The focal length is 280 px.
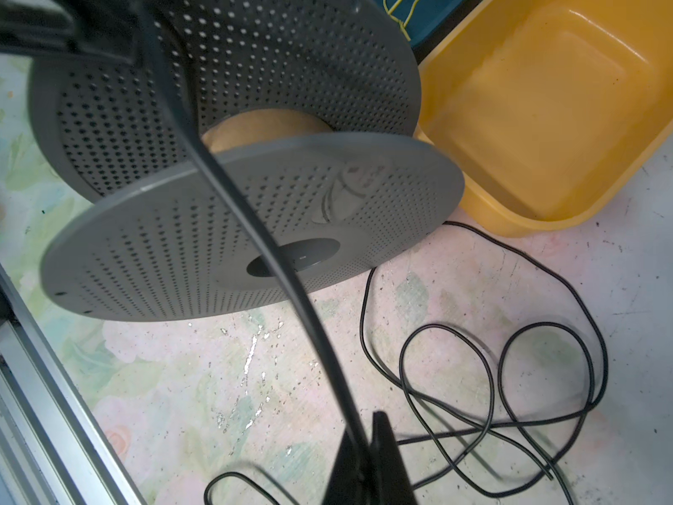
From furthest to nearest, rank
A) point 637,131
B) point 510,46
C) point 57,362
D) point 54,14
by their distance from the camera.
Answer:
1. point 57,362
2. point 510,46
3. point 637,131
4. point 54,14

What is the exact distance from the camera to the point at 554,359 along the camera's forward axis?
21.7 cm

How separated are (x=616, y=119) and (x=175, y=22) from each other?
0.347 metres

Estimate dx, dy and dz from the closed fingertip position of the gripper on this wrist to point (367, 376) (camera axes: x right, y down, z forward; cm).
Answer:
(2.0, 4.8, 15.2)

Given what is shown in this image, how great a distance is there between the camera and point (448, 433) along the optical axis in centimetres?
22.1

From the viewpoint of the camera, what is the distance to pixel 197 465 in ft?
0.842

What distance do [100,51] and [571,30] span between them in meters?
0.382

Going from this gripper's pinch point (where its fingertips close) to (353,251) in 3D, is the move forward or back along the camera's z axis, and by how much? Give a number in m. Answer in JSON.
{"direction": "forward", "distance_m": 0.096}

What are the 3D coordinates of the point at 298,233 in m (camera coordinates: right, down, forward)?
(-0.016, -0.008, 0.132)

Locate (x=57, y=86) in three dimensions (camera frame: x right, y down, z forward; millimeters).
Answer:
(-91, -51, 106)

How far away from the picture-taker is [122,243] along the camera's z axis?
0.094 meters

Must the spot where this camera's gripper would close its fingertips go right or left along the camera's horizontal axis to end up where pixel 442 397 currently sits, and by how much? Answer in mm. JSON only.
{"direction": "right", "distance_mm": 82}

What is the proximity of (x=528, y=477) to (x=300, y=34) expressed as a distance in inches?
12.16

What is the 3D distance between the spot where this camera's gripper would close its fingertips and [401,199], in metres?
0.091

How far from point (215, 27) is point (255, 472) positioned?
0.287 metres

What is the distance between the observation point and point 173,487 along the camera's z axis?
0.257 m

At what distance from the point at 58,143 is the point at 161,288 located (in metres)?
0.064

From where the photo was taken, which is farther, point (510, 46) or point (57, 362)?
point (57, 362)

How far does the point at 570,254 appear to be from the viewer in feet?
0.759

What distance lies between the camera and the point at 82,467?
0.277m

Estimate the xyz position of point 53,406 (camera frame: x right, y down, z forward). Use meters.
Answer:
(-0.269, 0.138, 0.295)

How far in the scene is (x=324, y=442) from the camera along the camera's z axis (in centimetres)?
23.9

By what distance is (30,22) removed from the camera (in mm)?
79

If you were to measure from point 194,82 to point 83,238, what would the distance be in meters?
0.066

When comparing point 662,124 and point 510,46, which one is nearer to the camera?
point 662,124

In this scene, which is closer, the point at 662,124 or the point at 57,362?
the point at 662,124

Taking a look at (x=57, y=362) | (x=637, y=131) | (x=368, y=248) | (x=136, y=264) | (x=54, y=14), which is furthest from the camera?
(x=57, y=362)
